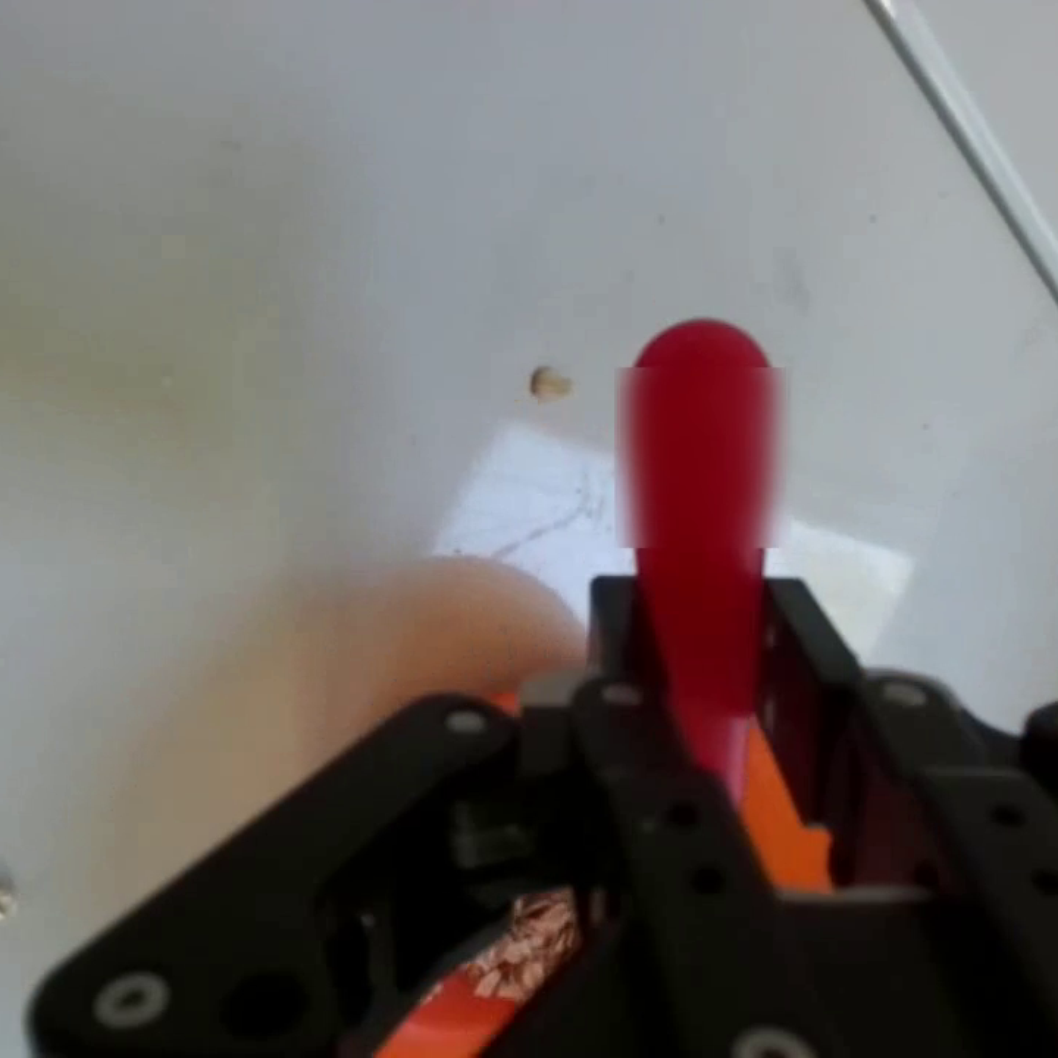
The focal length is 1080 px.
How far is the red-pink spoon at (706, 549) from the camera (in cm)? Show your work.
Physical span: about 1.9 cm
Edge pixels: (635, 549), (763, 549)
Apparent span = 763 - 635 = 128 px
Distance = focal length * physical span / apparent span = 1080 * 1.9 / 128 = 16.0 cm
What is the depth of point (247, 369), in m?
0.190
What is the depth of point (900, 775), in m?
0.108
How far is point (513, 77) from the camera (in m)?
0.201
